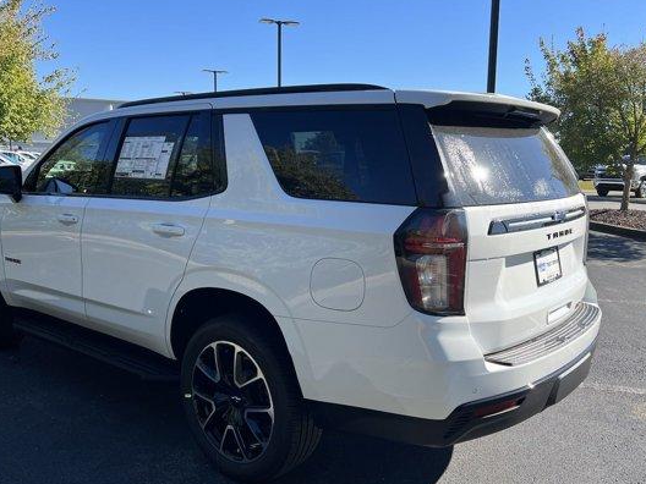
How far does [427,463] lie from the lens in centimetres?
335

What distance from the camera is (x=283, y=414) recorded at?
9.28ft

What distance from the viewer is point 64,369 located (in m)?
4.62

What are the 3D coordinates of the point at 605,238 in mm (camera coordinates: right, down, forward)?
(5721, -63, 12812)

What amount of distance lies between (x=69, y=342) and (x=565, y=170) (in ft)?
10.3

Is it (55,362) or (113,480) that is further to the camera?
(55,362)

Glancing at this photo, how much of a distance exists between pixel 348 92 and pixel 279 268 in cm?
85

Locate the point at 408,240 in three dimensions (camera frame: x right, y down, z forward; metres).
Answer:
(0.33, -0.01, 2.46)

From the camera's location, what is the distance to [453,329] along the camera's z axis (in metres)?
2.46

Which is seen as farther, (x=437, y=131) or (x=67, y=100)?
(x=67, y=100)

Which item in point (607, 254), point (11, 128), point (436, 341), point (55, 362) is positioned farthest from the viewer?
point (11, 128)

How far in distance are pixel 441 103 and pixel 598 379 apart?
2.99m

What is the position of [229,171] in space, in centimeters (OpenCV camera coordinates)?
(-47, -35, 311)

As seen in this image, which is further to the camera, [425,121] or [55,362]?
[55,362]

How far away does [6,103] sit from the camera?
12.3 metres

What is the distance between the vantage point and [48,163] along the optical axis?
432cm

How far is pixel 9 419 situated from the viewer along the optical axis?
3708mm

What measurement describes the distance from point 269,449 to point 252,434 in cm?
17

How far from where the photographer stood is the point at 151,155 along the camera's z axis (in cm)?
357

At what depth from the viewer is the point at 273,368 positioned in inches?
112

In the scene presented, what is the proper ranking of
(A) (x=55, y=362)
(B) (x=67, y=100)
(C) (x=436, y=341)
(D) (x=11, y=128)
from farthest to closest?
(B) (x=67, y=100)
(D) (x=11, y=128)
(A) (x=55, y=362)
(C) (x=436, y=341)

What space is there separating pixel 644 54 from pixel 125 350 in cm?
1368

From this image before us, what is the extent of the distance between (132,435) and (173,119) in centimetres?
184
